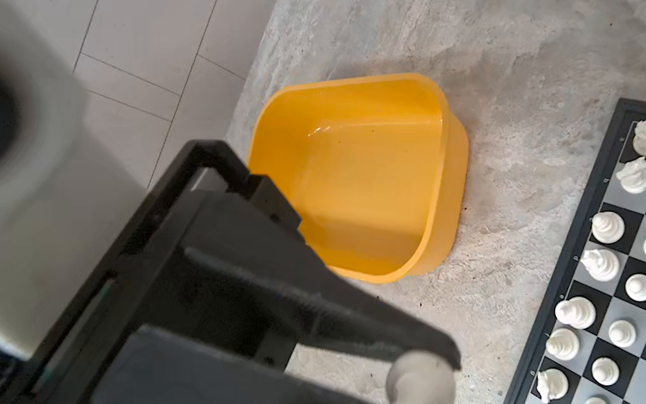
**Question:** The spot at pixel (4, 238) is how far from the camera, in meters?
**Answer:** 0.106 m

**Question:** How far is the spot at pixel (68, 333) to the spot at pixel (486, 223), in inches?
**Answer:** 11.9 in

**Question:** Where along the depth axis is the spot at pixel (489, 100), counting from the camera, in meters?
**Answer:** 0.367 m

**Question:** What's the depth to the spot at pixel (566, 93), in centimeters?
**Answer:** 31.7 cm

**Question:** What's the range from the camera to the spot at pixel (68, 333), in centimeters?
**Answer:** 12.4 cm

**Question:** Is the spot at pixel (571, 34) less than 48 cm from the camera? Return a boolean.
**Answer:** true

